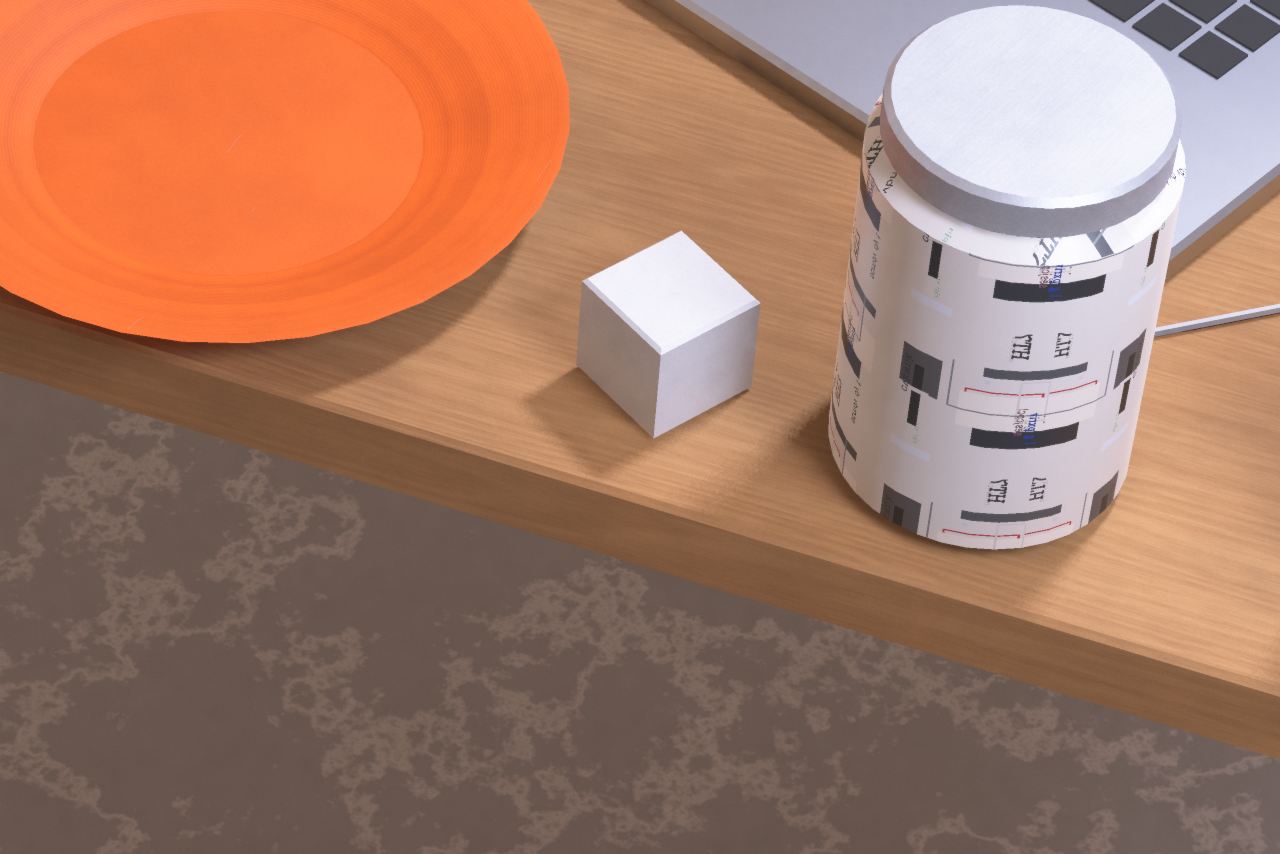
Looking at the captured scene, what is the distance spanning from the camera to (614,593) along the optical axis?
251.7cm

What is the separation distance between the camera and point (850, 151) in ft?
4.78

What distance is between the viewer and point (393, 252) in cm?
139.8

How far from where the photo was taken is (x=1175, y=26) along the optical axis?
1.49m

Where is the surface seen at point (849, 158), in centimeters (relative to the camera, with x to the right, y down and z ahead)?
(6.6, -8.5, 145.3)

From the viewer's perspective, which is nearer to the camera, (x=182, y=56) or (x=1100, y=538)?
(x=1100, y=538)

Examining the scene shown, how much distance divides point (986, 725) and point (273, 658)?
38.4 cm

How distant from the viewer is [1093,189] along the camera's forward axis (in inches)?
48.93

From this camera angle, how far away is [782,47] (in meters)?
1.47

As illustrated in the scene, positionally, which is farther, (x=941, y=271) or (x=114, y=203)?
(x=114, y=203)

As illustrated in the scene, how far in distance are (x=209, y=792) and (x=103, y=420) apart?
27.6cm

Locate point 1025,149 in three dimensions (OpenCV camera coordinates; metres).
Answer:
(0.105, -0.075, 1.252)

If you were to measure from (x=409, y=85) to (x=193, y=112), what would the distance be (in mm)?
69

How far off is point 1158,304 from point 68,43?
375 millimetres

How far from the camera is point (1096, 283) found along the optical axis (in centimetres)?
126.1

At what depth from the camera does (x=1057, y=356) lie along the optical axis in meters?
1.28

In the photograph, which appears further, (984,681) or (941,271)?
(984,681)

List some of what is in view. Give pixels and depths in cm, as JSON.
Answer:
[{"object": "jar", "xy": [1005, 276], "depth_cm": 125.4}]
